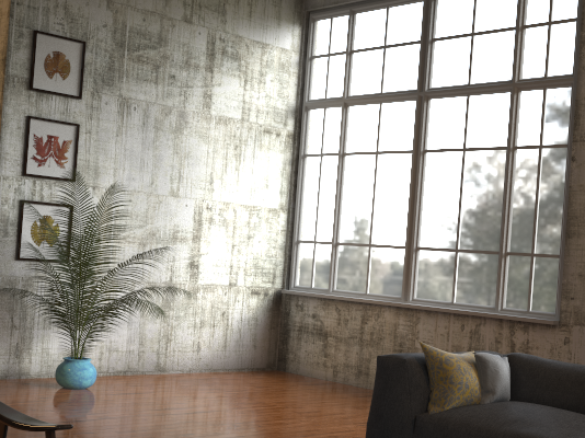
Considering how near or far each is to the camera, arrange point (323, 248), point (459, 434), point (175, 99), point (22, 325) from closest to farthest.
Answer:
point (459, 434)
point (22, 325)
point (175, 99)
point (323, 248)

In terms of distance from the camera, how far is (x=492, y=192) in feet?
31.6

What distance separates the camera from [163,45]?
34.5 feet

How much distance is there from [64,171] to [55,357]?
6.71 feet

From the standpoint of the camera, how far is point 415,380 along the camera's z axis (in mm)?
5821

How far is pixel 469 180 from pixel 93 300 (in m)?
3.90

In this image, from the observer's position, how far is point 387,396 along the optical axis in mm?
5877

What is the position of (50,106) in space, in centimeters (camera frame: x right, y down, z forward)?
(-237, -110, 964)

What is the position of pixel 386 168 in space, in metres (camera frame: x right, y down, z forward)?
(1.03, -0.56, 10.71)

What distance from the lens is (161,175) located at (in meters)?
10.5

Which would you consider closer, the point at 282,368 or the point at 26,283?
the point at 26,283

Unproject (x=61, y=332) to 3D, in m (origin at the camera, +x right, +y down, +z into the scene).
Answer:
(-2.16, 1.06, 9.13)

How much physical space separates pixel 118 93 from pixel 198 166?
1.25 meters

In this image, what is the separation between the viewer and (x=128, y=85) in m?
10.2

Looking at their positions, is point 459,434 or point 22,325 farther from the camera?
point 22,325

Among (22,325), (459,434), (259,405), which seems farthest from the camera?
(22,325)

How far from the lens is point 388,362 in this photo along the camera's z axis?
593cm

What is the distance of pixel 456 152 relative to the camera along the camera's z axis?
394 inches

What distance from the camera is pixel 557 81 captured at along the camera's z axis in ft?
29.9

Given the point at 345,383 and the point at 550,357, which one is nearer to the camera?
the point at 550,357

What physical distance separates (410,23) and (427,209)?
2.08 meters

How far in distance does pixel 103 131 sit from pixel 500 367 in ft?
18.2

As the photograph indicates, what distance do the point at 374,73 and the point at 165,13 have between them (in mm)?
2385
